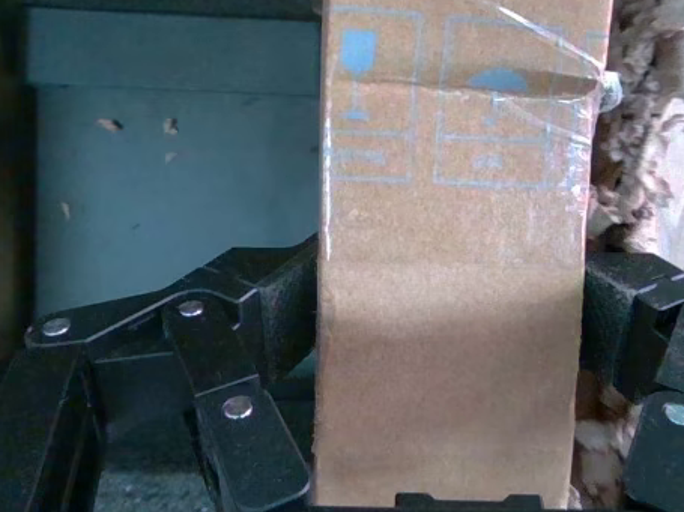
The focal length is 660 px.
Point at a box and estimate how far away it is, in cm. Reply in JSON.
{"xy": [457, 176], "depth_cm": 12.3}
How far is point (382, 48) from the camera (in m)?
0.118
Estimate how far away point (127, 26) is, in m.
0.362
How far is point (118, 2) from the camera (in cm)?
33.1
